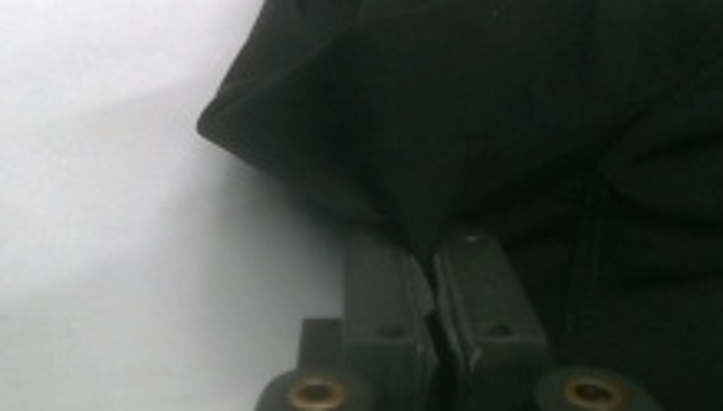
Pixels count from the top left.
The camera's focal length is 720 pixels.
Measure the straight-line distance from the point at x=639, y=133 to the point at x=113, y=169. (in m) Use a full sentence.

The Euclidean distance from the point at x=639, y=133 to the point at x=113, y=169 measures 0.119 m.

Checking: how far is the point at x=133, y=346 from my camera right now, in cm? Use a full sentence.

The distance between the lens and the point at x=133, y=346 is 12.9 cm.

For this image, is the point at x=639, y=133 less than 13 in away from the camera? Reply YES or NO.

YES.

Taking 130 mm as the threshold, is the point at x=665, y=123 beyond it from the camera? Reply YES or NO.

YES.

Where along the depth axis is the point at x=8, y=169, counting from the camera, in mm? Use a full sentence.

The point at x=8, y=169 is at a depth of 140 mm.

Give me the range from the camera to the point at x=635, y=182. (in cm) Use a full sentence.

The distance from the camera to the point at x=635, y=182 is 16.7 cm.

